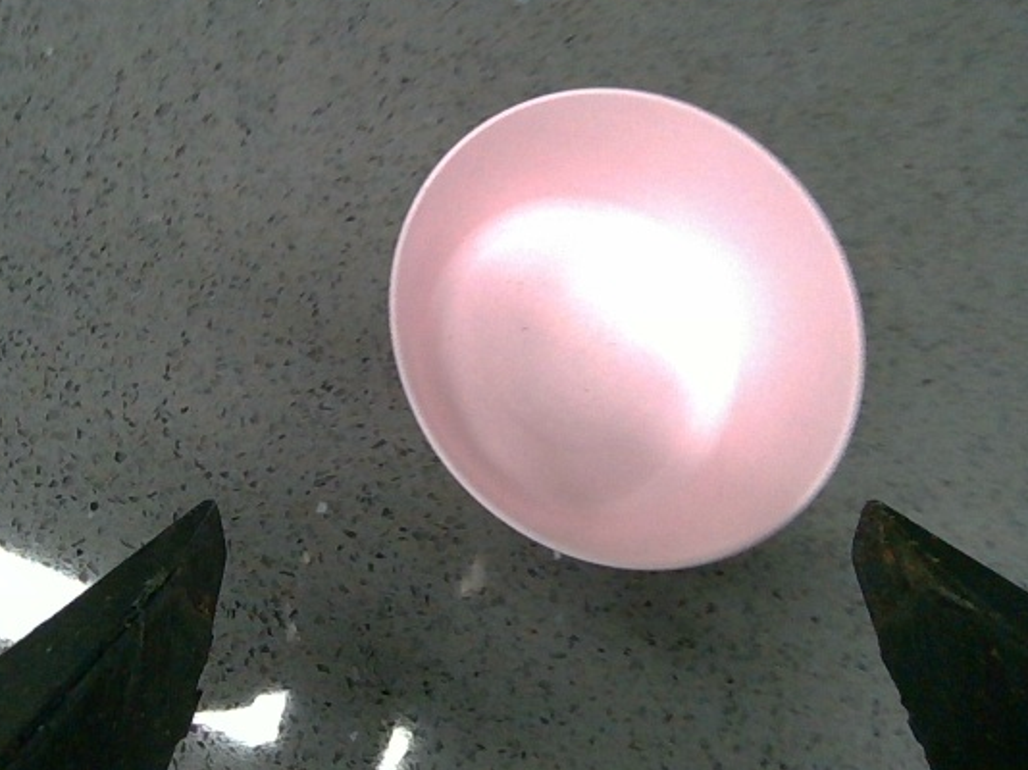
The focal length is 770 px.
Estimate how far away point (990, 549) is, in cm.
22.7
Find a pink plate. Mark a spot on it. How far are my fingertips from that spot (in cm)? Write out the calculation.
Where the fingertips would meet: pixel (523, 522), depth: about 10.0 cm
Pink plate: pixel (626, 326), depth: about 22.5 cm
Ahead = object depth - fingertip depth = 22.5 - 10.0 = 12.5 cm
Right of the fingertips: about 4.0 cm
Down from the fingertips: about -2.9 cm
Total distance = sqrt(ahead^2 + right^2 + down^2) = sqrt(12.5^2 + 4.0^2 + (-2.9)^2) = 13.4 cm
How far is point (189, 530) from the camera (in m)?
0.091
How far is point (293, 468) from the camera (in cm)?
20.1
